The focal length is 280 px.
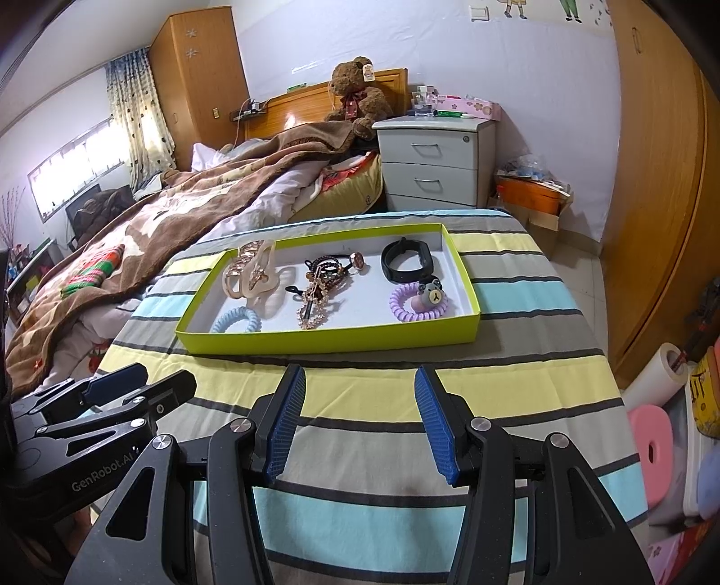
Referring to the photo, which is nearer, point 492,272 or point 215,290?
point 492,272

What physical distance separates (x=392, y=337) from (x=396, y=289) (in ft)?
0.25

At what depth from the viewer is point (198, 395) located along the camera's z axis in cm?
21.0

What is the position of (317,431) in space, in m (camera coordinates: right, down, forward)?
(-0.028, 0.090, 0.178)

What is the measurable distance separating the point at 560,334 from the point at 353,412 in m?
0.19

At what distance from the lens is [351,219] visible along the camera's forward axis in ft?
1.34

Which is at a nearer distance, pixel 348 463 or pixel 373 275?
pixel 348 463

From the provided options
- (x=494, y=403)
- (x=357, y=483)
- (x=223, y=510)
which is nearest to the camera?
(x=223, y=510)

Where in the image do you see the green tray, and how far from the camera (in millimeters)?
(333, 339), 211 millimeters

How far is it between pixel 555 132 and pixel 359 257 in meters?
1.24

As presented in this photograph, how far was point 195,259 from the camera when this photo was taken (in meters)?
0.41

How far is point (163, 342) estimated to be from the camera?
26.8 centimetres

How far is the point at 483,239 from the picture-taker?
1.059 ft

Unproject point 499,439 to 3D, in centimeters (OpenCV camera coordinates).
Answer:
(4.2, 4.1, 6.7)

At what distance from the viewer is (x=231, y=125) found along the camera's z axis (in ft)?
5.60

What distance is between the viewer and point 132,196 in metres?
1.70

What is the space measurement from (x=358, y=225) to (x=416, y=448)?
0.32 metres

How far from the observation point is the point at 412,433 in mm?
167
